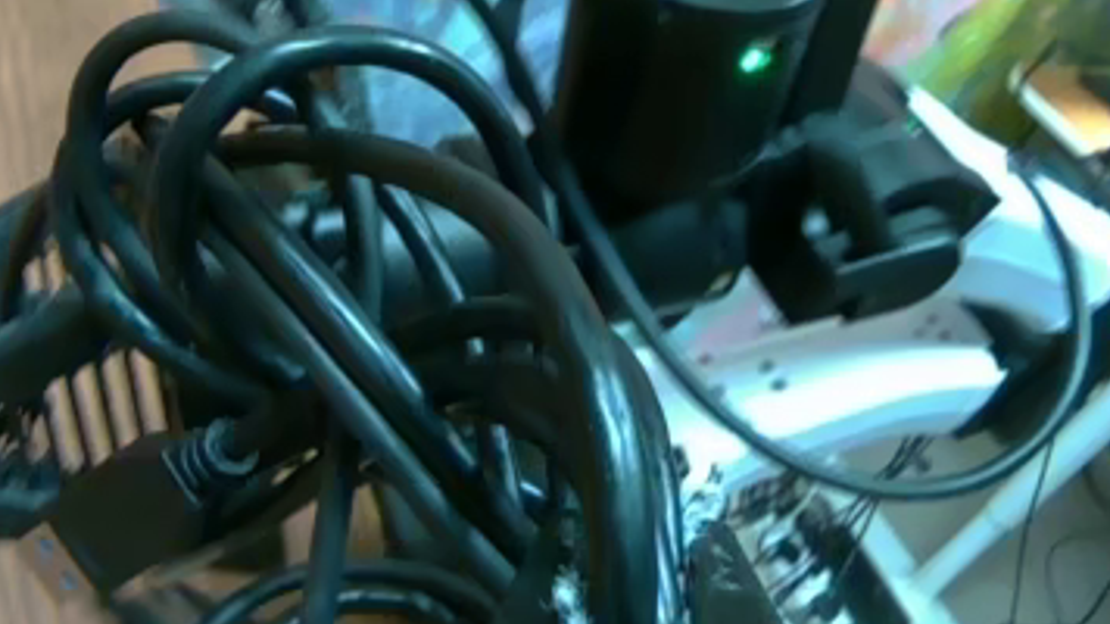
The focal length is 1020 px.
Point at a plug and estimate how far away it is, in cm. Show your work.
Location: (135, 510)
Opposite edges: (111, 459), (170, 558)
Apparent size = sqrt((170 - 111)^2 + (558 - 459)^2) = 115 px
True size: about 2.1 cm
Distance from the camera = focal length * true size / apparent size = 1020 * 2.1 / 115 = 18.6 cm
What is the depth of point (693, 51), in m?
0.22
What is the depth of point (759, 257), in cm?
29.5
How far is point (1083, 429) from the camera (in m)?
1.44
